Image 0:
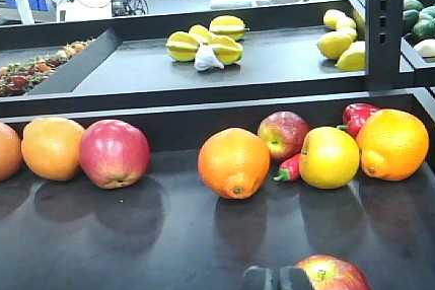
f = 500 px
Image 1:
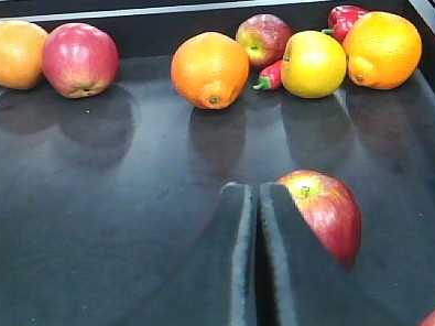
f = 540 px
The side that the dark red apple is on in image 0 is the right.
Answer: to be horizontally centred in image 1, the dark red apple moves left.
